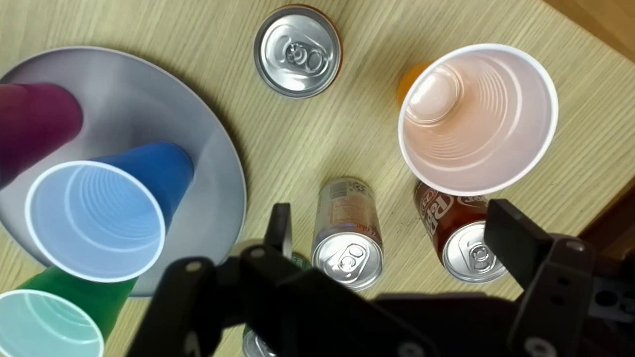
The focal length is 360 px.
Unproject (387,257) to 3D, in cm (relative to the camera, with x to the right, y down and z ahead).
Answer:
(7.3, 8.6, 39.7)

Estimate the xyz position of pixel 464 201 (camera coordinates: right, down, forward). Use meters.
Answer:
(0.111, 0.018, 0.281)

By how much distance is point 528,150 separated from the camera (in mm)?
232

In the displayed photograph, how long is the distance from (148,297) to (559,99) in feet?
1.517

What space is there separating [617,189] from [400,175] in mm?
208

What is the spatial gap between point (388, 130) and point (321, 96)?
7.1 cm

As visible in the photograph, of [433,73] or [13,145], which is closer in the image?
[13,145]

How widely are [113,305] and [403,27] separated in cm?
34.5

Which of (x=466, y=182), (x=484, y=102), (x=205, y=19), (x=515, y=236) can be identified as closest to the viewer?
(x=515, y=236)

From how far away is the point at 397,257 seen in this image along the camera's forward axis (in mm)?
397

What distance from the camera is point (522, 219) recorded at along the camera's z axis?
0.451 ft

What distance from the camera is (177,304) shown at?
92 millimetres

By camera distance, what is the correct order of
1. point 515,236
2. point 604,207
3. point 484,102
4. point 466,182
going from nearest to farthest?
1. point 515,236
2. point 466,182
3. point 484,102
4. point 604,207

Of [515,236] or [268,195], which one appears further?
[268,195]

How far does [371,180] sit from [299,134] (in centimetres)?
8.5

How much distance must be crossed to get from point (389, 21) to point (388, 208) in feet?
0.585

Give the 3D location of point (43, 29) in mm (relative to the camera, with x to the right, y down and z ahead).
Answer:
(-246, -132, 324)

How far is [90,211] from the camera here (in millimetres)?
295

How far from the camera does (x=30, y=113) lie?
0.274 meters

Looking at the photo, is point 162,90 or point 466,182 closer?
point 466,182

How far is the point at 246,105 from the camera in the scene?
341 mm

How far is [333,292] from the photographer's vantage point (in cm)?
9.0

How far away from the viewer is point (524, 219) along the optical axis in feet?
0.451
